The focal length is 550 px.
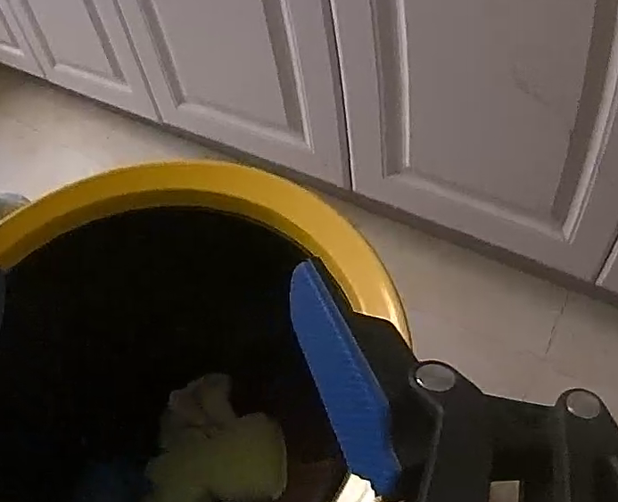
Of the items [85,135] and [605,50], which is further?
[85,135]

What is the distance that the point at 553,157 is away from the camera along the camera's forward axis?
1.889 feet

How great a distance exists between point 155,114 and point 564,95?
2.435 ft

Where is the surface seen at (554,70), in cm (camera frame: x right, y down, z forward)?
(25.7, -15.9, 49.3)

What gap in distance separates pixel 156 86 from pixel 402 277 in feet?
1.74

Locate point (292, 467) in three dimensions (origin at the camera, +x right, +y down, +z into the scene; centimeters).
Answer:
(-0.3, 16.1, 38.7)

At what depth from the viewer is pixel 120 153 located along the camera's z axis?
3.537ft

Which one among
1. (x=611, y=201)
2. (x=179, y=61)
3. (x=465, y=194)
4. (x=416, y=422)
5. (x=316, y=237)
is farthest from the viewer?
(x=179, y=61)

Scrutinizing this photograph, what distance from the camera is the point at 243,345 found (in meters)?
0.42

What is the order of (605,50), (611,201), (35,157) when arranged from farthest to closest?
1. (35,157)
2. (611,201)
3. (605,50)

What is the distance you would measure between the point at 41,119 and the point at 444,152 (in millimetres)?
993

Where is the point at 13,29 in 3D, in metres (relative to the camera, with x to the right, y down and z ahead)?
(-0.673, -0.504, 1.054)

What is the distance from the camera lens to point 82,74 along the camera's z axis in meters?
1.03

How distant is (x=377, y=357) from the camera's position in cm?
9.3

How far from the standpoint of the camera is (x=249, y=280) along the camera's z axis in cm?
34.2

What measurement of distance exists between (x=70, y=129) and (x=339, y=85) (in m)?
0.77

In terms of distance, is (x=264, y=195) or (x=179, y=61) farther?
(x=179, y=61)

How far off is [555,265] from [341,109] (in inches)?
14.50

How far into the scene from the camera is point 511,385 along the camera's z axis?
699 millimetres

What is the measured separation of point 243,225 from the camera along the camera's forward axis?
31.3cm

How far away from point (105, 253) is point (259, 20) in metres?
0.44

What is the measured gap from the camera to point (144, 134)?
1.10 m

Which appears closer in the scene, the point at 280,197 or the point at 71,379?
the point at 280,197
